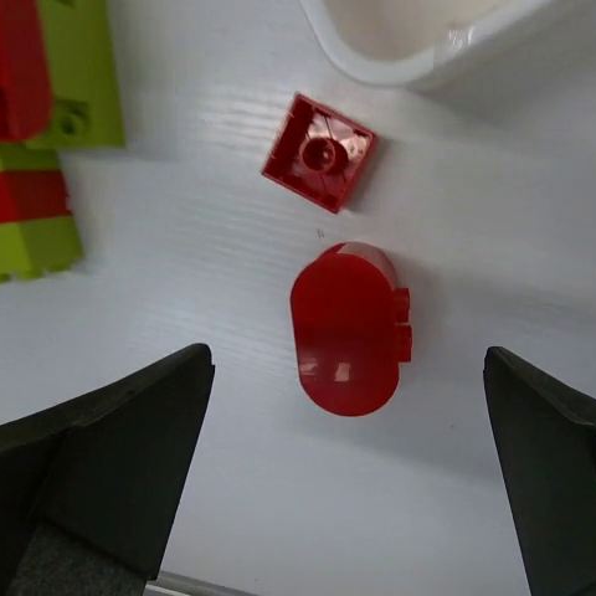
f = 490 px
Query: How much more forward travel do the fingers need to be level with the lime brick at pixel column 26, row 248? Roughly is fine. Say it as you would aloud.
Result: Fifty-two millimetres.
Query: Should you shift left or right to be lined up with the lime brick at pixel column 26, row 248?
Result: Left.
